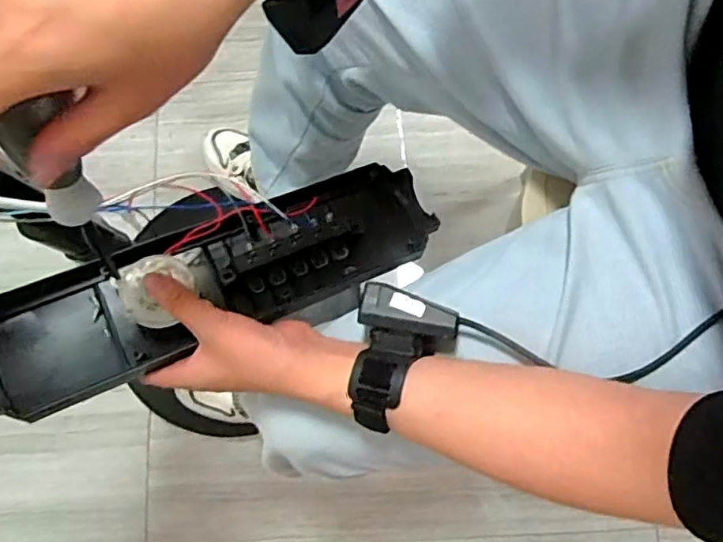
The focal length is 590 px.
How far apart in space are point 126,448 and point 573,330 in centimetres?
85.6

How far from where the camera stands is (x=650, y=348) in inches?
15.56

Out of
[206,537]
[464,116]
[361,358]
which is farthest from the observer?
[206,537]

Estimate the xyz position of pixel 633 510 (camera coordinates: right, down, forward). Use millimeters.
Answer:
(147, 129, 308)

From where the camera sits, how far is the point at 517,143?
52.8 centimetres

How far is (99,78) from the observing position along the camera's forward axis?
0.240 meters

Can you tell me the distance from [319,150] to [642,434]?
0.560m

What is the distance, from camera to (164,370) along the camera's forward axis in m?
0.427

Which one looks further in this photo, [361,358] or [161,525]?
[161,525]

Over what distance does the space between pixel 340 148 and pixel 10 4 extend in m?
0.583

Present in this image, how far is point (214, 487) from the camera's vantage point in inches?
39.08

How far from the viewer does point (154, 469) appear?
3.275 feet

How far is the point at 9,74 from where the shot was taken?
0.739ft

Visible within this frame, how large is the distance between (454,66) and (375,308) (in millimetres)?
244

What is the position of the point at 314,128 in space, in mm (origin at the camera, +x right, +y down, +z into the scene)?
(-56, -173, 728)

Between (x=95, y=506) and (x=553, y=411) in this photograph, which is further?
(x=95, y=506)

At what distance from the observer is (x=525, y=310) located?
0.426 metres

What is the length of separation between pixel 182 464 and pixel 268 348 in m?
0.694

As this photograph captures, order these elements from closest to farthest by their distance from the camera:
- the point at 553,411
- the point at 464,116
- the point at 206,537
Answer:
the point at 553,411 → the point at 464,116 → the point at 206,537

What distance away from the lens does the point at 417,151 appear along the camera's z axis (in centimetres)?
105.7

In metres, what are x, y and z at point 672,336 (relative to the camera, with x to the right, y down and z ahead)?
(0.216, 0.046, 0.394)

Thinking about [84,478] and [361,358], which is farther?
[84,478]

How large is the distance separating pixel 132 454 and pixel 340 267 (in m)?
0.710
